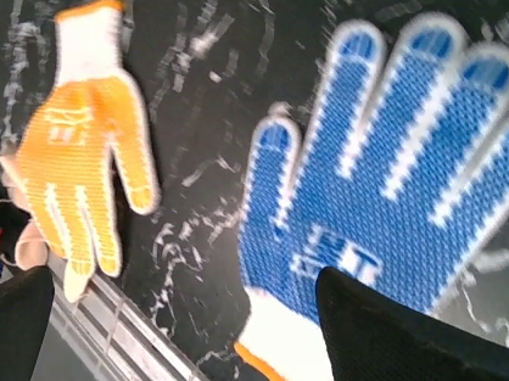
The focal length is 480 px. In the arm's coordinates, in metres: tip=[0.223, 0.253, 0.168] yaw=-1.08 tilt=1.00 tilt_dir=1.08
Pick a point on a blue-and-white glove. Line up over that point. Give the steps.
Blue-and-white glove: at (417, 158)
Spot straight below the gripper: (366, 231)
Offset right in the picture ≈ 0.025 m
Offset up in the picture ≈ 0.040 m
Picture right, in the arm's axes = (cos(yaw), sin(yaw)) = (cos(-1.08), sin(-1.08)) = (0.471, -0.882)
Picture up, in the arm's axes = (-sin(yaw), cos(yaw)) = (0.882, 0.471)
Move = offset right * picture right + offset up * picture up = 0.025 * (0.471, -0.882) + 0.040 * (0.882, 0.471) = (0.047, -0.003) m
New position = tip + move = (0.223, 0.253) + (0.047, -0.003) = (0.270, 0.250) m
Length of the move = sqrt(0.047^2 + (-0.003)^2) = 0.047 m
Lined up before moving (within 0.02 m)? 0.047 >= 0.02, so no
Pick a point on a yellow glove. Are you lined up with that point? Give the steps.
Yellow glove: at (89, 122)
Spot straight below the gripper: (366, 231)
Offset right in the picture ≈ -0.217 m
Offset up in the picture ≈ 0.071 m
Picture right, in the arm's axes = (cos(yaw), sin(yaw)) = (cos(-1.08), sin(-1.08)) = (0.471, -0.882)
Picture up, in the arm's axes = (-sin(yaw), cos(yaw)) = (0.882, 0.471)
Move = offset right * picture right + offset up * picture up = -0.217 * (0.471, -0.882) + 0.071 * (0.882, 0.471) = (-0.040, 0.225) m
New position = tip + move = (0.223, 0.253) + (-0.040, 0.225) = (0.183, 0.478) m
Length of the move = sqrt((-0.040)^2 + 0.225^2) = 0.229 m
Lined up (within 0.02 m)? 0.229 >= 0.02, so no
